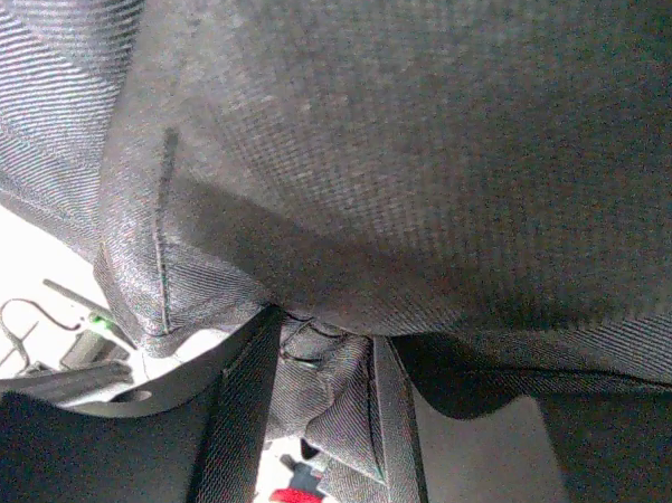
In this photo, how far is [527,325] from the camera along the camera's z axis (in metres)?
0.091

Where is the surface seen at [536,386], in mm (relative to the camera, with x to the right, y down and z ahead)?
(47, 32, 101)

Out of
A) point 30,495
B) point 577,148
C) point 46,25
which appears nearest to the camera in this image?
point 30,495

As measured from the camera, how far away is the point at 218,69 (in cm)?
7.1

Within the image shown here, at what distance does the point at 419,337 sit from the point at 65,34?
102mm

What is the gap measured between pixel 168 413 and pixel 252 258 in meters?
0.053

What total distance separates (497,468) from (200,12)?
0.071 metres

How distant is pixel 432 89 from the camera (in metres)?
0.064

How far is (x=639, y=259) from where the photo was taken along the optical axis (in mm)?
72

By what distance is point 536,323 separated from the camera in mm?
89

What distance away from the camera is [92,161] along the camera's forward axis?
0.379 feet

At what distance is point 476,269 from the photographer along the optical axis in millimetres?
84

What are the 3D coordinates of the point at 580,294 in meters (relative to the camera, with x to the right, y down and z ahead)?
(0.046, 0.008, 0.080)

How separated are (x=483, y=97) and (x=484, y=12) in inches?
0.44

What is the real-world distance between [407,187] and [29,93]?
8.9 cm

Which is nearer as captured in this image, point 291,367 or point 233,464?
point 233,464

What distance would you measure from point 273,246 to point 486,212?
0.159 ft

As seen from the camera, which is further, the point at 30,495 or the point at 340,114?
the point at 340,114

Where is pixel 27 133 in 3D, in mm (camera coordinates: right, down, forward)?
(-80, -30, 114)

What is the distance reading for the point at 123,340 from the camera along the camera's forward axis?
1.556 feet

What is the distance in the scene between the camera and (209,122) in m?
0.079

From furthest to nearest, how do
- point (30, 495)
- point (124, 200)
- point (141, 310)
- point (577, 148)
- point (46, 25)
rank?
point (141, 310)
point (124, 200)
point (46, 25)
point (577, 148)
point (30, 495)

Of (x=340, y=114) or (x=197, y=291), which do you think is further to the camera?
(x=197, y=291)
